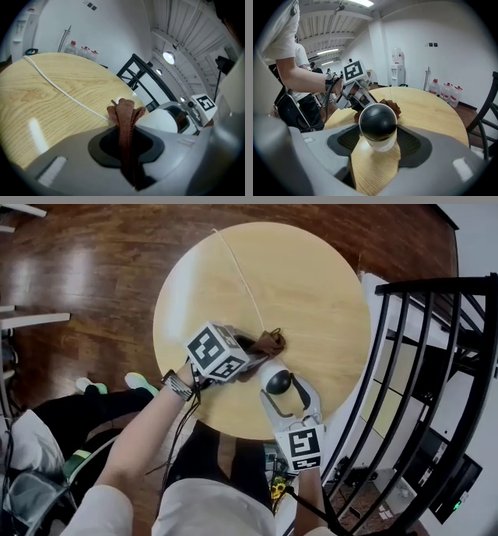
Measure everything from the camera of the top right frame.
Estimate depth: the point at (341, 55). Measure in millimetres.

4214mm, roughly.

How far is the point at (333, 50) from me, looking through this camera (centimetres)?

Looks like 235.1cm.

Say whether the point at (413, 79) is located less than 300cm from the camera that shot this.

Yep.

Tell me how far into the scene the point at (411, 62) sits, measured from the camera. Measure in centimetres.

Somewhere near 128.4cm.

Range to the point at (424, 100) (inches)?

Roughly 9.7in.

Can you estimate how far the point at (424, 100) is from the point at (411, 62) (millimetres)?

Somewhere around 1579mm.

